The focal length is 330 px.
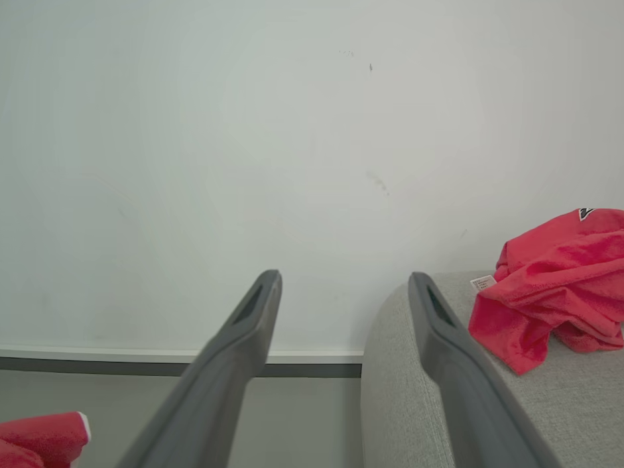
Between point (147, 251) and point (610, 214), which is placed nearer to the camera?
point (610, 214)

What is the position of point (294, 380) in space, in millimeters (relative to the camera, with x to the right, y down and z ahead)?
(-40, 319, 684)

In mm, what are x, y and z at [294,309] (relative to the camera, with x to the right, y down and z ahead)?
(-35, 148, 628)

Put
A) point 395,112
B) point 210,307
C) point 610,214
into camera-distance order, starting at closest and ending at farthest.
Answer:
1. point 610,214
2. point 395,112
3. point 210,307

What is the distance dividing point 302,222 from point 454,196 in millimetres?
258

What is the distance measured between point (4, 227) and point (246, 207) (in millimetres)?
437

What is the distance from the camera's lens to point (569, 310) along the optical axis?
22.2 centimetres

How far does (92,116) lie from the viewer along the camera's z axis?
0.522m

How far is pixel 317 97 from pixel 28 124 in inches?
17.53

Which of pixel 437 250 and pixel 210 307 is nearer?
pixel 437 250

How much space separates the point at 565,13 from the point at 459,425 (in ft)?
1.903

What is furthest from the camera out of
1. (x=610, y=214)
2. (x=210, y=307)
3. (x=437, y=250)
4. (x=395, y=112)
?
(x=210, y=307)

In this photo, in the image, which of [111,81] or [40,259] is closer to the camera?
[111,81]

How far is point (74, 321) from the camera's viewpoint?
2.215ft

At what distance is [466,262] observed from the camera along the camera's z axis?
1.833ft

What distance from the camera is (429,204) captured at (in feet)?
1.727

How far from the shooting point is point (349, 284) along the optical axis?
59.6cm

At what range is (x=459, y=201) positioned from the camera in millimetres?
519

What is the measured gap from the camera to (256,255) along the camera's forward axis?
588mm

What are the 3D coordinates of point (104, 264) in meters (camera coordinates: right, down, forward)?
(-0.376, 0.057, 0.619)

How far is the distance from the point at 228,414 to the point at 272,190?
0.488 meters

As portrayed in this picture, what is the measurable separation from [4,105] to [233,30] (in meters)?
0.371

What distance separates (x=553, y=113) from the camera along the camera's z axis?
1.493ft
